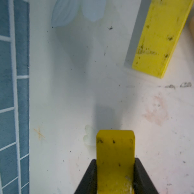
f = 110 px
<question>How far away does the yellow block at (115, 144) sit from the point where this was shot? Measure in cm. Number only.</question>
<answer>7.7</answer>
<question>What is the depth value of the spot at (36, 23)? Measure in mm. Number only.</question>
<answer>194</answer>
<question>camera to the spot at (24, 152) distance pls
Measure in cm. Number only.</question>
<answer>33.3</answer>
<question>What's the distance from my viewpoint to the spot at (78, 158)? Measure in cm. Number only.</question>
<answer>19.5</answer>
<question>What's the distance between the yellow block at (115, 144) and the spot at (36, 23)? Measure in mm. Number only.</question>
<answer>214</answer>
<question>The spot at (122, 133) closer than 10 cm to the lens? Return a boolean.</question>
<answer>true</answer>
